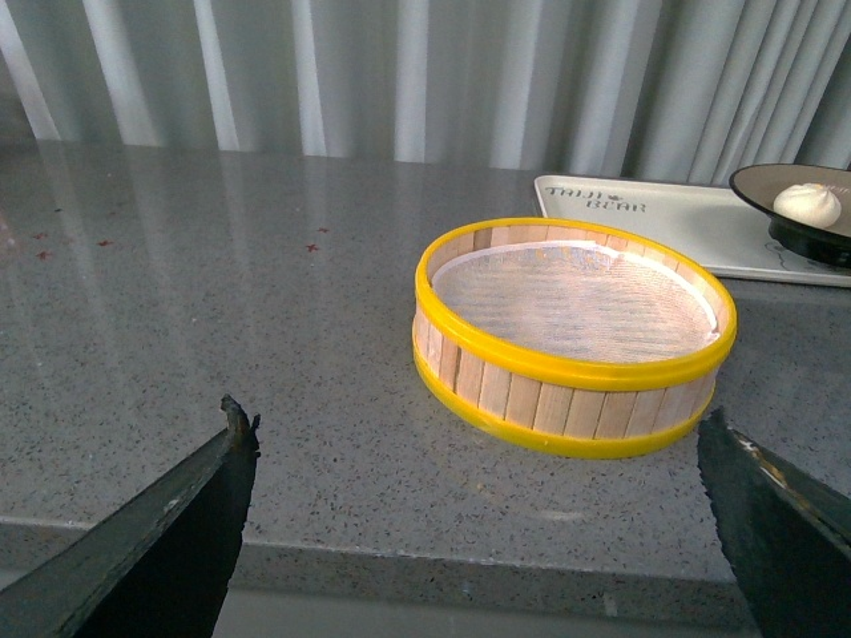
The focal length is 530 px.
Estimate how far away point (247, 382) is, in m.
0.36
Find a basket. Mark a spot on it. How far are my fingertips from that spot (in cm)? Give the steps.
Where the fingertips would meet: pixel (471, 439), depth ~ 10.2 cm
Basket: pixel (621, 404), depth ~ 29.4 cm
Ahead = object depth - fingertip depth = 29.4 - 10.2 = 19.2 cm
Right of the fingertips ~ 10.0 cm
Down from the fingertips ~ 2.1 cm
Distance = sqrt(ahead**2 + right**2 + down**2) = sqrt(19.2**2 + 10.0**2 + 2.1**2) = 21.7 cm
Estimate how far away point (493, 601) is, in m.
0.27
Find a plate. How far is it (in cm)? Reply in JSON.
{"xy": [749, 182], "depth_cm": 60.6}
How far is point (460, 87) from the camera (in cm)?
77.4
